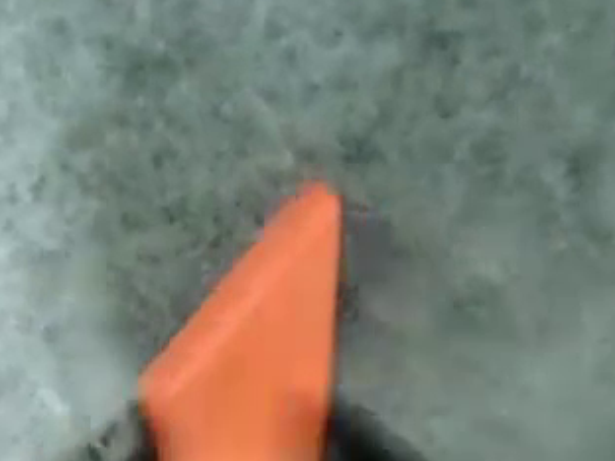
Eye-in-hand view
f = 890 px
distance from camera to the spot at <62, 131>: 11 cm.
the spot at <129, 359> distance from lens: 12 cm.
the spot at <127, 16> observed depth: 10 cm.
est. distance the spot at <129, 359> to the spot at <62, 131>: 3 cm.
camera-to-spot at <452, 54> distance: 11 cm.
